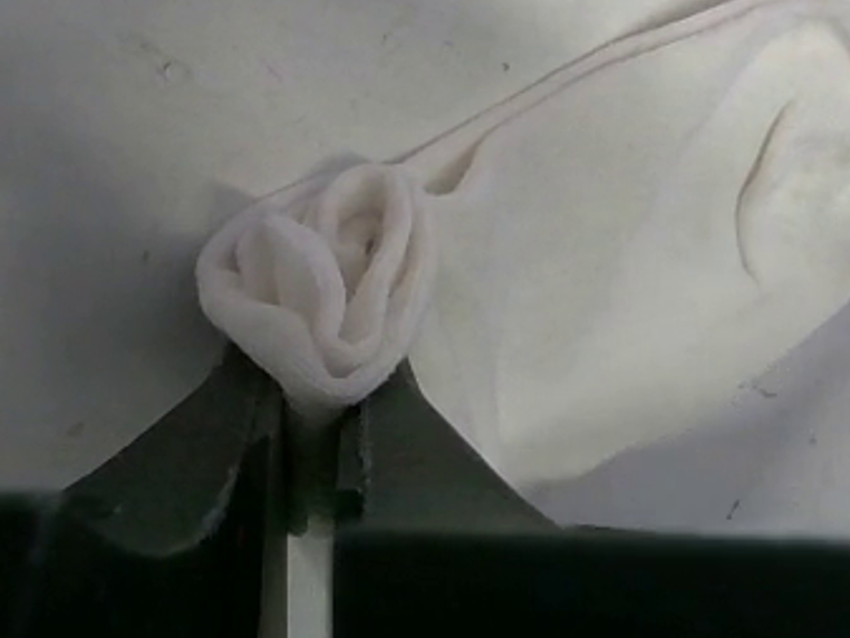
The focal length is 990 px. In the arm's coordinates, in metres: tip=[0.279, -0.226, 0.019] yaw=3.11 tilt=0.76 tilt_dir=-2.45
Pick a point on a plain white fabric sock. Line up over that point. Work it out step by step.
Plain white fabric sock: at (601, 255)
Where the gripper would land: (293, 301)
Gap right in the image: about 0.064 m
Gap up in the image: about -0.007 m (measured in the arm's xy plane; from this camera angle, the point appears above the landing spot)
Image right, in the arm's axes = (cos(yaw), sin(yaw)) = (cos(3.11), sin(3.11)) = (-1.000, 0.032)
Image up, in the arm's axes = (-sin(yaw), cos(yaw)) = (-0.032, -1.000)
Move = gap right * image right + gap up * image up = 0.064 * (-1.000, 0.032) + (-0.007) * (-0.032, -1.000) = (-0.064, 0.009) m
Target = tip + move = (0.279, -0.226) + (-0.064, 0.009) = (0.215, -0.217) m
Distance to move = sqrt((-0.064)^2 + 0.009^2) = 0.065 m
Lined up before moving (within 0.02 m)? 0.065 >= 0.02, so no
